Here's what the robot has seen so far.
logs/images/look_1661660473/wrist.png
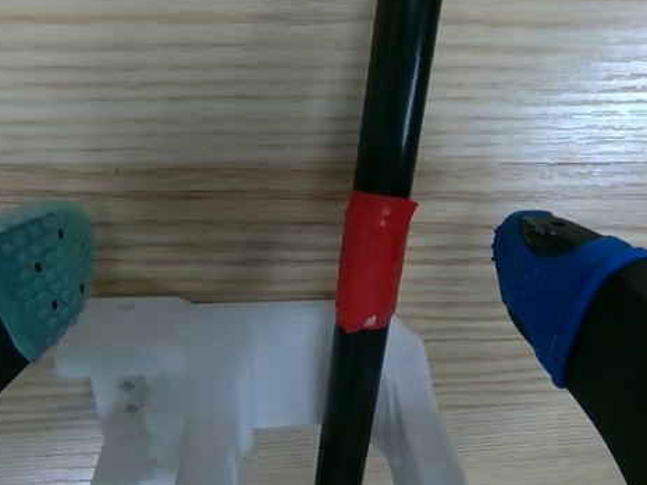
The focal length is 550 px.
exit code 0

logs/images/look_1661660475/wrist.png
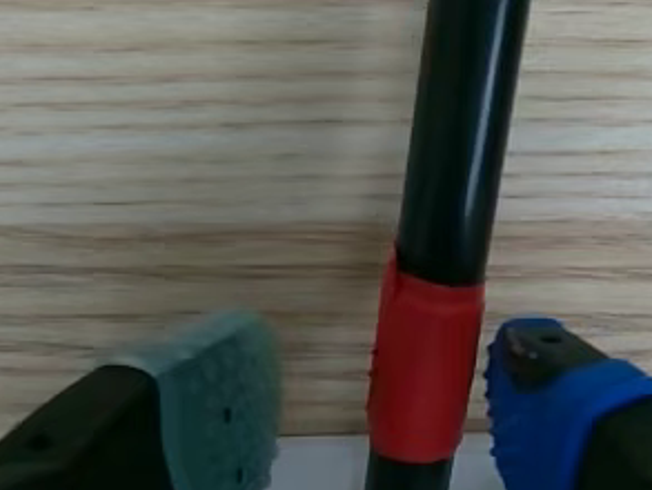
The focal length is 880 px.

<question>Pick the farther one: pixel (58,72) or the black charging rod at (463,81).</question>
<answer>Pixel (58,72)</answer>
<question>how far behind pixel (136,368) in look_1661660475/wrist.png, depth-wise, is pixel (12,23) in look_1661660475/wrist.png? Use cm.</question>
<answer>3.9cm</answer>
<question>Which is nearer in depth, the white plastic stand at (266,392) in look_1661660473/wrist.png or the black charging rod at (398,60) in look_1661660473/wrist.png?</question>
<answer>The black charging rod</answer>
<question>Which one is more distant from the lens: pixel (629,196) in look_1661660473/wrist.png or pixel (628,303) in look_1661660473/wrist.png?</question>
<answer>Pixel (629,196) in look_1661660473/wrist.png</answer>
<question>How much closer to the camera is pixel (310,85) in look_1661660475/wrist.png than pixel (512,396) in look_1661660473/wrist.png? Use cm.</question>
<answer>4.6cm</answer>
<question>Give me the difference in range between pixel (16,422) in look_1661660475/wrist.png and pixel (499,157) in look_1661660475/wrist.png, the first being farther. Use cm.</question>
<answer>6.6cm</answer>
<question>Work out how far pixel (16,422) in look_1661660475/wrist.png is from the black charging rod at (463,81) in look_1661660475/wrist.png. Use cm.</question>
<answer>10.8cm</answer>
